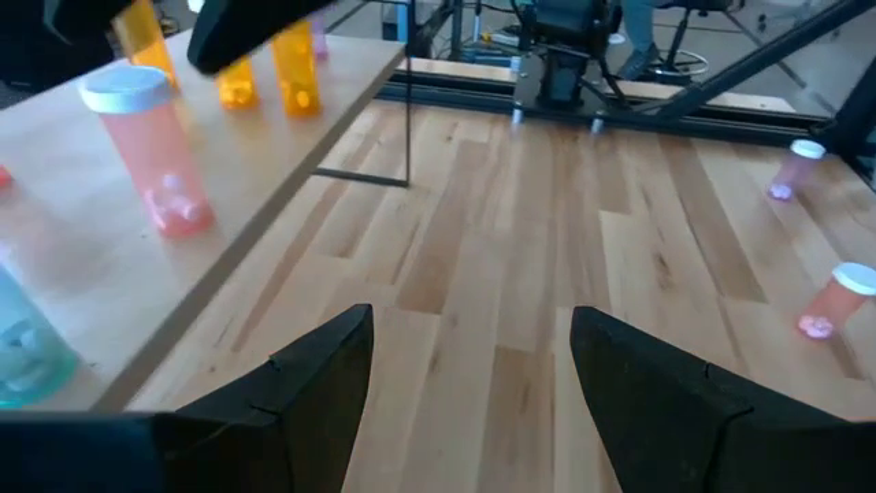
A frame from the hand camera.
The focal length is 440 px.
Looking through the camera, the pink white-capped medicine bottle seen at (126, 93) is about 5.9 inches away.
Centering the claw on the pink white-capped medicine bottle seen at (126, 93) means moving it 4.7 inches to the left and 2.1 inches up.
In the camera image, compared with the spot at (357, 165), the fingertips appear lower.
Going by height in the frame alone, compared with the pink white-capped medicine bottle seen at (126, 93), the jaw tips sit lower.
